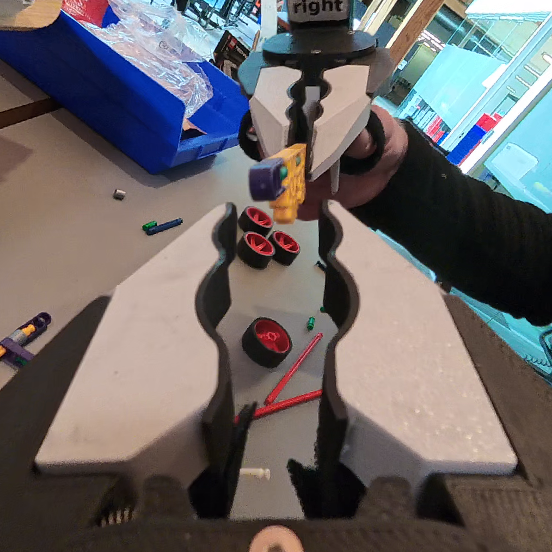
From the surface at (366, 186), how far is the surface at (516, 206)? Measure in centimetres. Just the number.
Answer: 19.0
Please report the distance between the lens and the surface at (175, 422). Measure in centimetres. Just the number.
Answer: 6.9
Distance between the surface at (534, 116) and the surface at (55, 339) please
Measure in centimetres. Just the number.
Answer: 464.7
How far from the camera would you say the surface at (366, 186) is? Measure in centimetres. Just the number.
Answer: 35.2
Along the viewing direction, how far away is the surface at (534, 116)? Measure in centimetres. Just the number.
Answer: 382.4
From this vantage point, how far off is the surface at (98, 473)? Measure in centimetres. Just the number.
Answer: 6.4
